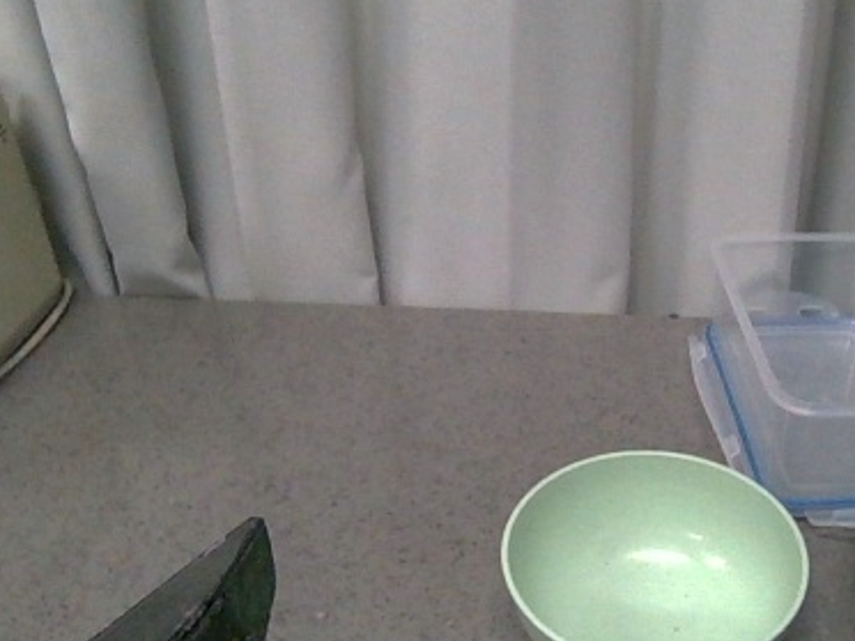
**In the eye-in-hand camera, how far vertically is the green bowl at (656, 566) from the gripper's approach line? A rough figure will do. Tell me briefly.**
Estimate: 10 inches down.

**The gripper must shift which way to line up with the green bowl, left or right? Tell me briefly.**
Right, that's it.

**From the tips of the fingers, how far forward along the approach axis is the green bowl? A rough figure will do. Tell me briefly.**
10 inches more.

